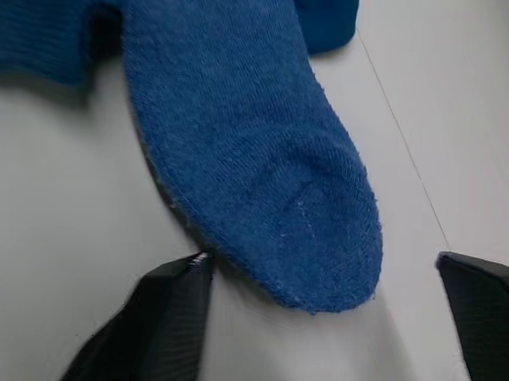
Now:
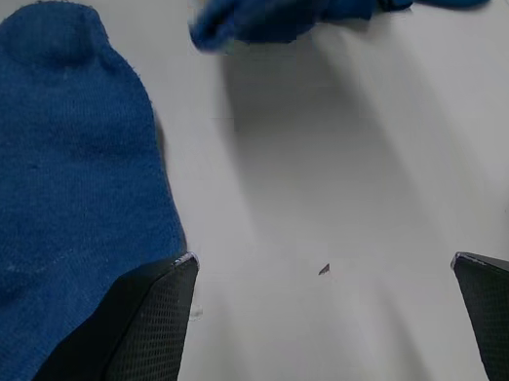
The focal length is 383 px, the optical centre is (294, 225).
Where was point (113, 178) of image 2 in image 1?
out of view
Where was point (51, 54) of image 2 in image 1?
out of view
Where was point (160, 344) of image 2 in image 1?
on the gripper
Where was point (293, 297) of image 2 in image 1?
out of view
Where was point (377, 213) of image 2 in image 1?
out of view
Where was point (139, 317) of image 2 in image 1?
on the gripper
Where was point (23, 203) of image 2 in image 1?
out of view
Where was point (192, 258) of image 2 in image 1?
on the gripper
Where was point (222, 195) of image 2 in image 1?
out of view
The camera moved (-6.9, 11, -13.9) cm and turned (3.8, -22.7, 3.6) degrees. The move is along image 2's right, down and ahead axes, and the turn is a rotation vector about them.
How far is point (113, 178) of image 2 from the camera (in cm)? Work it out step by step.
In image 1: out of view, so can't triangulate
Depth ≈ 16.8 cm
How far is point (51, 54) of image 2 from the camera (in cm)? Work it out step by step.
In image 1: out of view, so can't triangulate
Depth ≈ 17.9 cm
